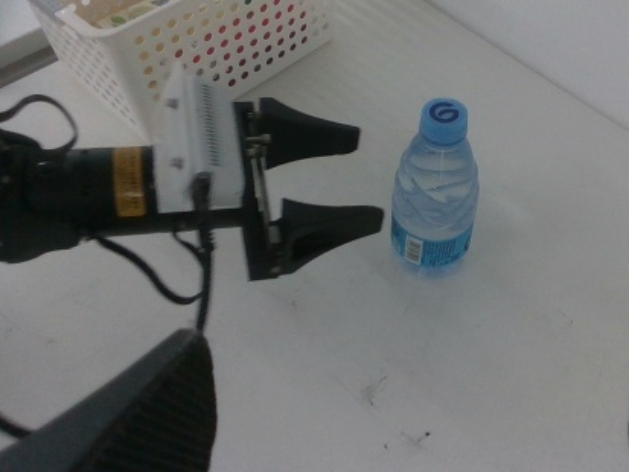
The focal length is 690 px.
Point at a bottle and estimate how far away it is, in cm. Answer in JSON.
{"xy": [437, 183], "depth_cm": 47.7}
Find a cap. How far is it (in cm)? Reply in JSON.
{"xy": [443, 122], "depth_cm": 44.2}
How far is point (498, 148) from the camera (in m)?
0.657
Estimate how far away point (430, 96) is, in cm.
69.6
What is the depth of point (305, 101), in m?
0.685
